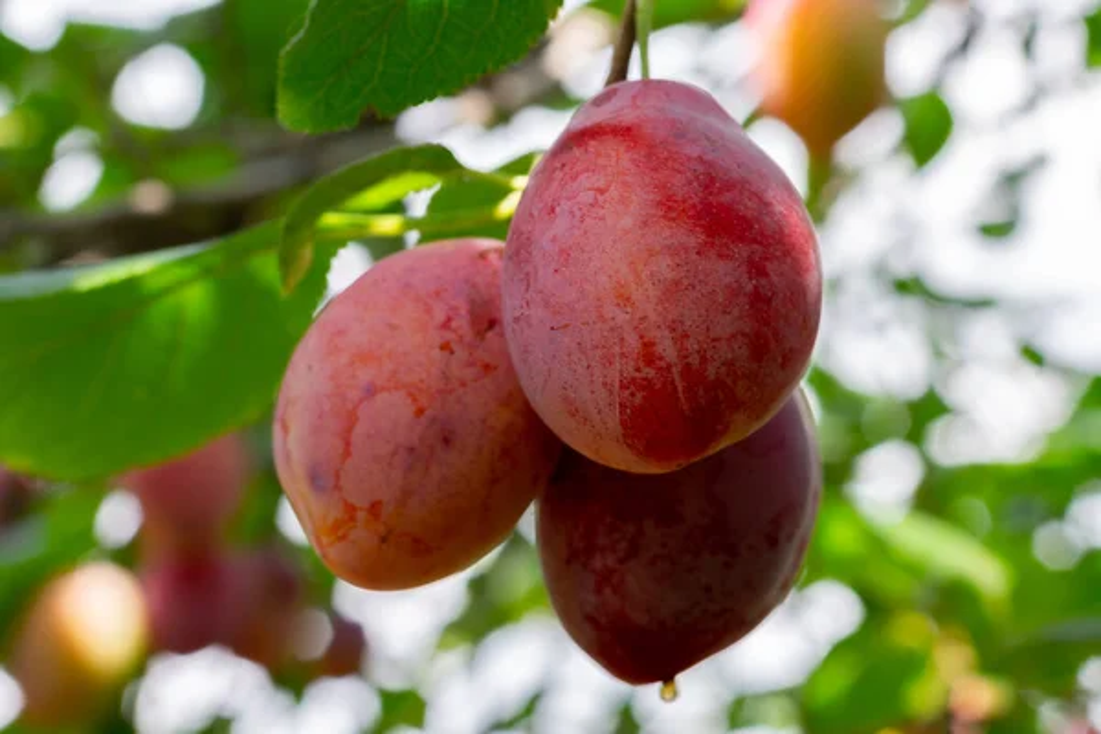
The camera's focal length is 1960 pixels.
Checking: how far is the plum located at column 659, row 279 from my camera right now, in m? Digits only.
0.240

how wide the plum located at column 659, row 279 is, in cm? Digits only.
4.0

